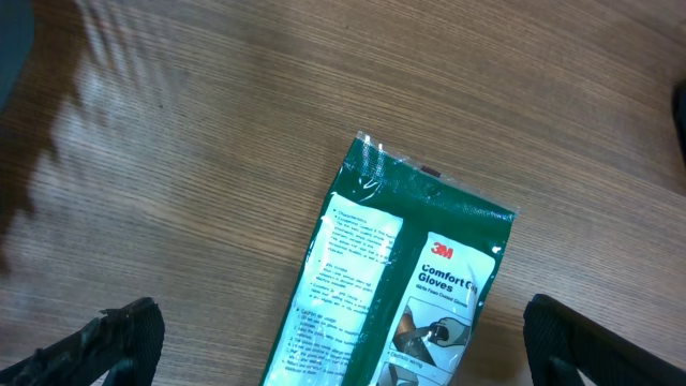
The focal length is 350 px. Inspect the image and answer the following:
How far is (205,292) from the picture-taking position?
22.3 centimetres

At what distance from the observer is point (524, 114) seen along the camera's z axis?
0.280 meters

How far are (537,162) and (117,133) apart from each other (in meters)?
0.307

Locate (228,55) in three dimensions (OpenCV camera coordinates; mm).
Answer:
(-78, -94, 236)

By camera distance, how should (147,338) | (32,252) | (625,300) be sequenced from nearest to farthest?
(147,338) < (32,252) < (625,300)

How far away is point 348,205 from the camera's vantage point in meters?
0.235

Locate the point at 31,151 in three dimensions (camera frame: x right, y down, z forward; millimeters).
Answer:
(-189, -26, 208)

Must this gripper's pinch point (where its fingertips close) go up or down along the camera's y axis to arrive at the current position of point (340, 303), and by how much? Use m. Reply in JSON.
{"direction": "down", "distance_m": 0.038}

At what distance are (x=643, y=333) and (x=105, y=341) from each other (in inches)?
15.10

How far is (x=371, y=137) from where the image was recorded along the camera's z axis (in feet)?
0.830

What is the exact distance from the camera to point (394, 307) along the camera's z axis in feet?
0.771

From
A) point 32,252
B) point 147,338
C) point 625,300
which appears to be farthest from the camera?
point 625,300

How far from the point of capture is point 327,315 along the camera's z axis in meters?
0.225

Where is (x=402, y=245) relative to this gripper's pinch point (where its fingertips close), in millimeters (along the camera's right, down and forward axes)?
(41, 1, 141)

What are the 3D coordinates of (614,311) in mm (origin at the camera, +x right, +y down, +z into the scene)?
(225, 98, 286)

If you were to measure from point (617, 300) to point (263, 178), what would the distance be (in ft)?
1.001

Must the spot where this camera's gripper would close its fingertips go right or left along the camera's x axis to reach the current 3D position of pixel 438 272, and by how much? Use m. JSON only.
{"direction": "right", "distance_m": 0.067}

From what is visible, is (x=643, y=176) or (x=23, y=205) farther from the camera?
(x=643, y=176)

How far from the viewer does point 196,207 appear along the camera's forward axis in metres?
0.226

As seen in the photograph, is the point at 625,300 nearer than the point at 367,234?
No

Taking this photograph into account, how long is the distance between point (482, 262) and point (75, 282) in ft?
0.871

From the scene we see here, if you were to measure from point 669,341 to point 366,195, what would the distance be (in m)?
0.297

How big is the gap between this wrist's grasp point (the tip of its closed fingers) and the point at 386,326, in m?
0.152

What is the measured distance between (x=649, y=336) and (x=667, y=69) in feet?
0.780

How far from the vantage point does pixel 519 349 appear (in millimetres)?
266

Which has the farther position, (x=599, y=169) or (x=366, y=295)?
(x=599, y=169)

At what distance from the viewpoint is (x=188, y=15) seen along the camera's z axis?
0.761 ft
